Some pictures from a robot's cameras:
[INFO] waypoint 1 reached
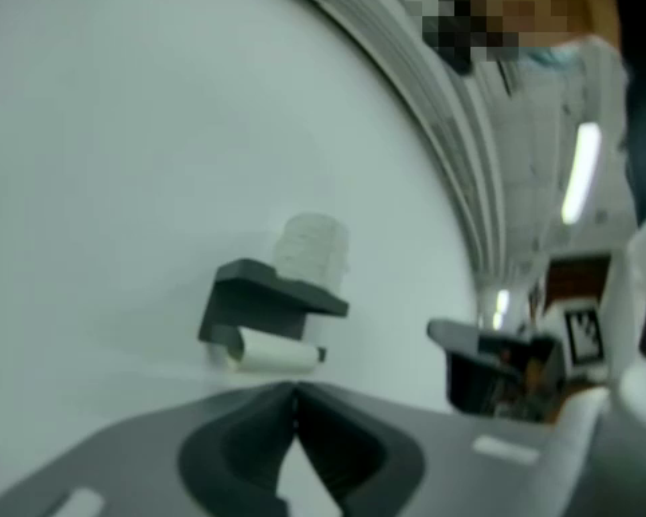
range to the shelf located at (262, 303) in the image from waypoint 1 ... 277 mm
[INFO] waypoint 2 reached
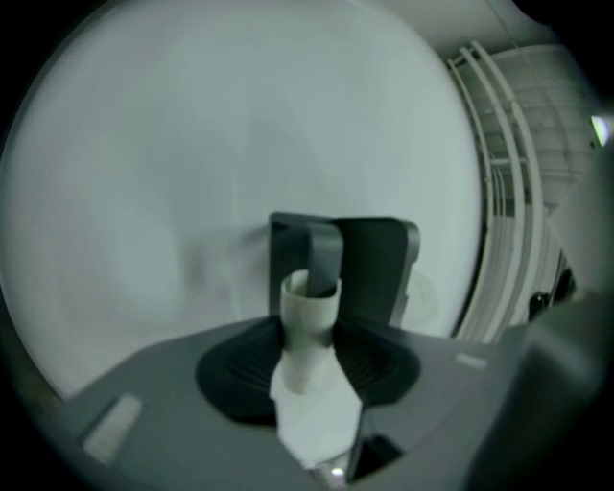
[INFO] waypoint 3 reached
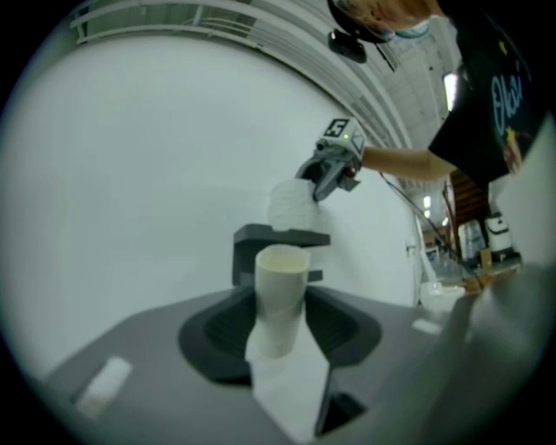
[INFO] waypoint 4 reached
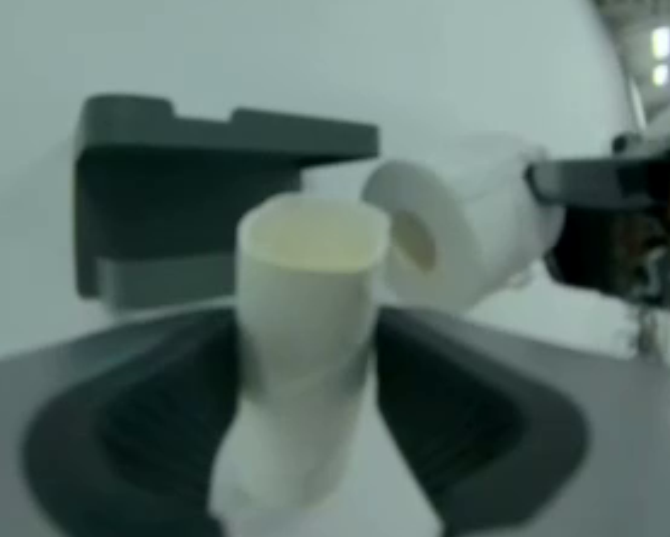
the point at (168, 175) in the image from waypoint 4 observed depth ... 214 mm
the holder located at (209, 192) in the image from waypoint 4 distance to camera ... 235 mm
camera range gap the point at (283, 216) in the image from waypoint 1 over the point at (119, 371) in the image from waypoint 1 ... 199 mm
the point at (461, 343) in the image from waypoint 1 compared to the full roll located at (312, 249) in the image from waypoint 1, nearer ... The point at (461, 343) in the image from waypoint 1
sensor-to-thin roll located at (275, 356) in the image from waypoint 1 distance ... 200 mm
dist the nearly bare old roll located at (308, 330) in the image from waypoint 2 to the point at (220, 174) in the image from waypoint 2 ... 151 mm
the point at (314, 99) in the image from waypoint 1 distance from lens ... 466 mm
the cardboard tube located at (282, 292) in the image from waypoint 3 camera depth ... 78 mm
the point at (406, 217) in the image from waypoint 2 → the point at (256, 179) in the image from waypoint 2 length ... 252 mm
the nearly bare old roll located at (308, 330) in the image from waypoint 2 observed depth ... 78 mm
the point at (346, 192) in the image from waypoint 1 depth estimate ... 475 mm
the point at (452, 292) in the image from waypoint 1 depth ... 1041 mm
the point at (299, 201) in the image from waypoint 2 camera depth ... 154 mm
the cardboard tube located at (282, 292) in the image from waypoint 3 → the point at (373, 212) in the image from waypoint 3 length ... 700 mm
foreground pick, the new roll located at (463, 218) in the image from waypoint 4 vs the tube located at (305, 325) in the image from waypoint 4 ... The tube
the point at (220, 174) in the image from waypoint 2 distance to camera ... 118 mm
